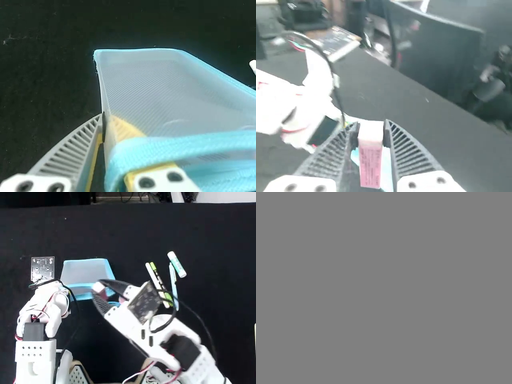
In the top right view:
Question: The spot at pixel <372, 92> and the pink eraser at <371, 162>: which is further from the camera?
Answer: the spot at pixel <372, 92>

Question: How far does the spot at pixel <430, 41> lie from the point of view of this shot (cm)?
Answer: 65.0cm

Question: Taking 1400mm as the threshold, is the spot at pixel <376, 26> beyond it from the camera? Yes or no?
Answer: yes

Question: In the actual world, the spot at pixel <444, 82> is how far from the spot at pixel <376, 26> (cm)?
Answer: 180.7cm

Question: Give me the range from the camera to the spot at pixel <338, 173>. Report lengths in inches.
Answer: 3.2in

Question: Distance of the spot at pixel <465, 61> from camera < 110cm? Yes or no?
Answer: yes

